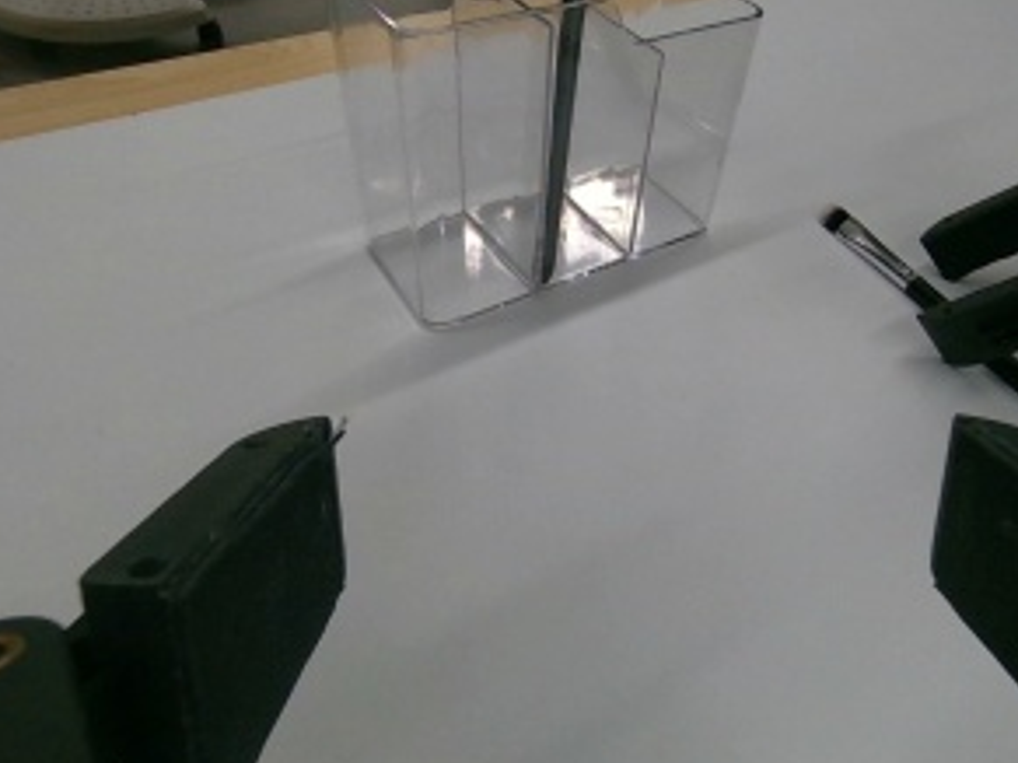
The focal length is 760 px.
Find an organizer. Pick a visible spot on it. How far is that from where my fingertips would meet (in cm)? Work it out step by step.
Where the fingertips would meet: pixel (625, 463), depth ≈ 11.4 cm
Organizer: pixel (540, 106), depth ≈ 22.1 cm
Ahead = object depth - fingertip depth = 22.1 - 11.4 = 10.7 cm
Right of the fingertips ≈ -1.6 cm
Down from the fingertips ≈ -9.7 cm
Straight-line distance = √(ahead² + right² + down²) = √(10.7² + (-1.6)² + (-9.7)²) = 14.5 cm
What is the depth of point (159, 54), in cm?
165.0
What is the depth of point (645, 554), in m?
0.210
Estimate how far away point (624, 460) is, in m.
0.232
